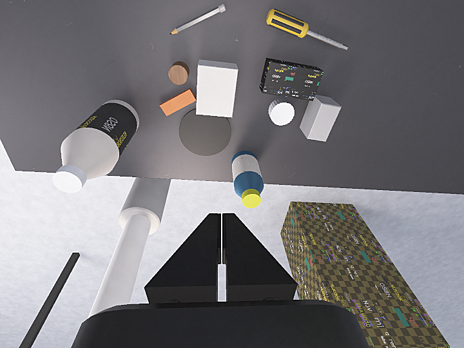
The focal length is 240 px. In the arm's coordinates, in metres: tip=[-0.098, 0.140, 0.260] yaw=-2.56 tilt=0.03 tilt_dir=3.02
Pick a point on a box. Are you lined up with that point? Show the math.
Box: at (216, 87)
Where the gripper would land: (217, 91)
Error right in the picture ~ -0.002 m
Error up in the picture ~ 0.005 m
Picture right, in the arm's axes = (cos(yaw), sin(yaw)) = (cos(-2.56), sin(-2.56)) = (-0.836, -0.549)
Picture up, in the arm's axes = (-sin(yaw), cos(yaw)) = (0.549, -0.836)
Move = error right * picture right + error up * picture up = -0.002 * (-0.836, -0.549) + 0.005 * (0.549, -0.836) = (0.004, -0.003) m
New position = tip + move = (-0.098, 0.140) + (0.004, -0.003) = (-0.094, 0.137) m
Distance to move = sqrt(0.004**2 + (-0.003)**2) = 0.005 m
Lined up (within 0.02 m)? 0.005 < 0.02, so yes
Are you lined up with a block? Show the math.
Block: at (178, 102)
Where the gripper would land: (217, 91)
Error right in the picture ~ -0.064 m
Error up in the picture ~ -0.027 m
Picture right, in the arm's axes = (cos(yaw), sin(yaw)) = (cos(-2.56), sin(-2.56)) = (-0.836, -0.549)
Picture up, in the arm's axes = (-sin(yaw), cos(yaw)) = (0.549, -0.836)
Move = error right * picture right + error up * picture up = -0.064 * (-0.836, -0.549) + (-0.027) * (0.549, -0.836) = (0.039, 0.058) m
New position = tip + move = (-0.098, 0.140) + (0.039, 0.058) = (-0.059, 0.198) m
Distance to move = sqrt(0.039**2 + 0.058**2) = 0.070 m
Lined up (within 0.02 m)? 0.070 >= 0.02, so no
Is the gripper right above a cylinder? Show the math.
Cylinder: at (178, 73)
Where the gripper would land: (217, 91)
Error right in the picture ~ -0.056 m
Error up in the picture ~ 0.022 m
Picture right, in the arm's axes = (cos(yaw), sin(yaw)) = (cos(-2.56), sin(-2.56)) = (-0.836, -0.549)
Picture up, in the arm's axes = (-sin(yaw), cos(yaw)) = (0.549, -0.836)
Move = error right * picture right + error up * picture up = -0.056 * (-0.836, -0.549) + 0.022 * (0.549, -0.836) = (0.059, 0.012) m
New position = tip + move = (-0.098, 0.140) + (0.059, 0.012) = (-0.039, 0.152) m
Distance to move = sqrt(0.059**2 + 0.012**2) = 0.060 m
Lined up (within 0.02 m)? 0.060 >= 0.02, so no
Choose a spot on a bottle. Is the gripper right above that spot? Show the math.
Bottle: at (247, 178)
Where the gripper would land: (217, 91)
Error right in the picture ~ 0.047 m
Error up in the picture ~ -0.128 m
Picture right, in the arm's axes = (cos(yaw), sin(yaw)) = (cos(-2.56), sin(-2.56)) = (-0.836, -0.549)
Picture up, in the arm's axes = (-sin(yaw), cos(yaw)) = (0.549, -0.836)
Move = error right * picture right + error up * picture up = 0.047 * (-0.836, -0.549) + (-0.128) * (0.549, -0.836) = (-0.110, 0.081) m
New position = tip + move = (-0.098, 0.140) + (-0.110, 0.081) = (-0.208, 0.221) m
Distance to move = sqrt((-0.110)**2 + 0.081**2) = 0.137 m
Lined up (within 0.02 m)? 0.137 >= 0.02, so no
